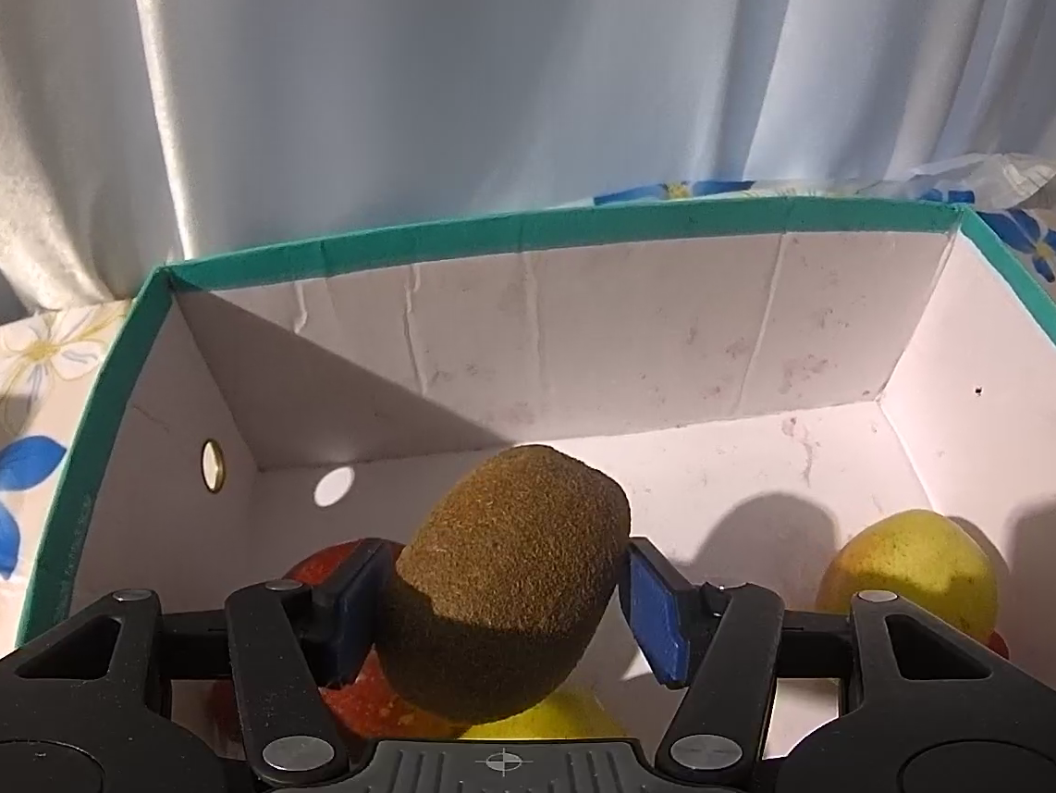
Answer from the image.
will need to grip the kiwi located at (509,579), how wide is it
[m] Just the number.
0.040
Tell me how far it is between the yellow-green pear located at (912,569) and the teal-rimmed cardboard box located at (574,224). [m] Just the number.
0.145
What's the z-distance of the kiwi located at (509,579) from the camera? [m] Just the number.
0.123
